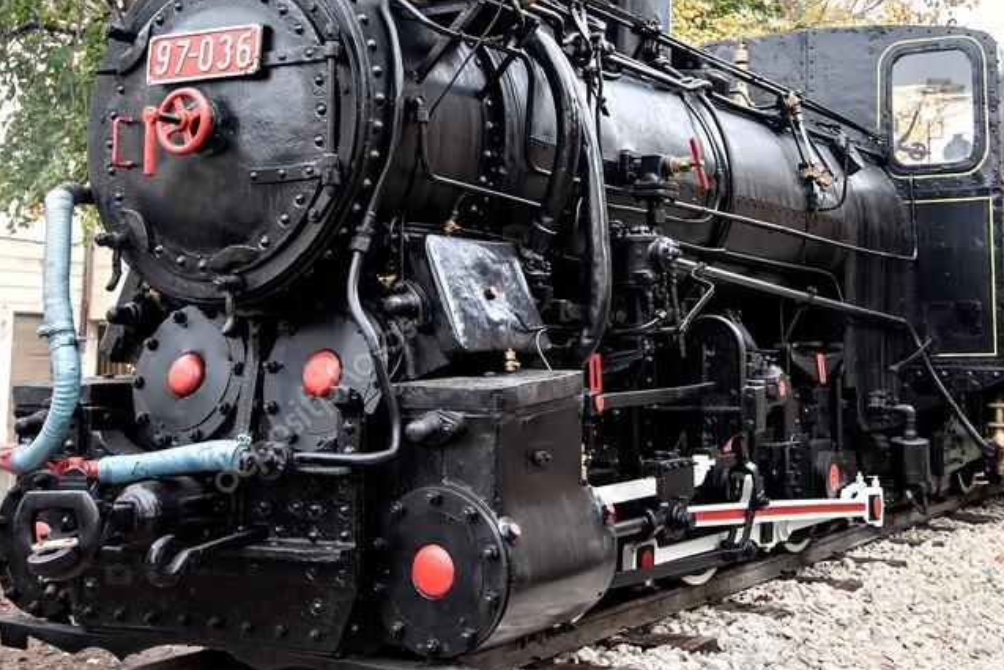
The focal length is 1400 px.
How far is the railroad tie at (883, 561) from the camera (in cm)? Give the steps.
Opposite edges: (851, 559), (907, 564)
True span ≈ 30.1 cm
Span in pixels = √((907 - 851)² + (564 - 559)²) = 56 px
Depth = focal length · true span / span in pixels = 1400 · 30.1 / 56 = 752.5 cm
